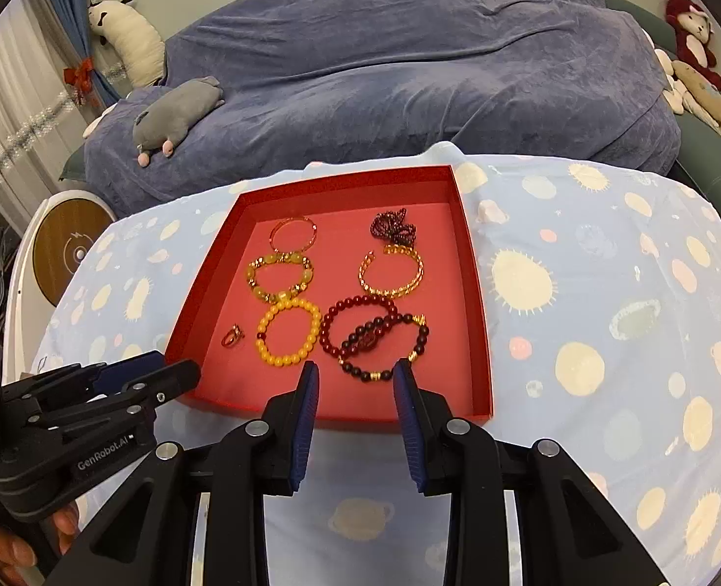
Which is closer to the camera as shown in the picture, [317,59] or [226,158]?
[226,158]

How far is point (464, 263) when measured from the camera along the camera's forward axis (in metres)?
0.242

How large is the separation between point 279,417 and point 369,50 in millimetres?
1198

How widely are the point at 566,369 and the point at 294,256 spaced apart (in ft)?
0.884

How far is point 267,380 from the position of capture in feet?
0.771

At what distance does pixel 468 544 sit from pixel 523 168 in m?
0.413

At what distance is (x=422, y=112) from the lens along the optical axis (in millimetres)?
675

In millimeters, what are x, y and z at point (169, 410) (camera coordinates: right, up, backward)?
(-180, -111, -231)

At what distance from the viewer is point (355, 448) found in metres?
0.192

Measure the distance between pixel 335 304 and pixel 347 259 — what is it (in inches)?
2.17

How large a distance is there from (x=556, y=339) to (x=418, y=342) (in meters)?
0.115

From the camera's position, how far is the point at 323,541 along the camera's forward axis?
15.5cm

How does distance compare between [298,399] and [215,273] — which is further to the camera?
[215,273]

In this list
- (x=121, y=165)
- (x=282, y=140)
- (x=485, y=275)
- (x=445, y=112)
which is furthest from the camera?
(x=121, y=165)

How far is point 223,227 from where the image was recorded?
29.6 cm

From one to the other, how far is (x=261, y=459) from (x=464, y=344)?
0.185 meters

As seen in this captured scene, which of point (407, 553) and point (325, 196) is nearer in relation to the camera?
point (407, 553)

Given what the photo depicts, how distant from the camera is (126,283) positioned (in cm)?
36.7

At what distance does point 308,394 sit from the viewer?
99 mm

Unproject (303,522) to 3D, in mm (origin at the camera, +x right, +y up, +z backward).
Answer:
(-39, -159, -164)

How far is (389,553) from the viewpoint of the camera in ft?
0.469

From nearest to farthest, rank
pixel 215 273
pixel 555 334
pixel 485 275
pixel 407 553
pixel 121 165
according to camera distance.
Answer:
pixel 407 553, pixel 555 334, pixel 485 275, pixel 215 273, pixel 121 165

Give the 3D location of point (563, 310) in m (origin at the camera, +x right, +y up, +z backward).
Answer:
(0.172, -0.014, -0.217)
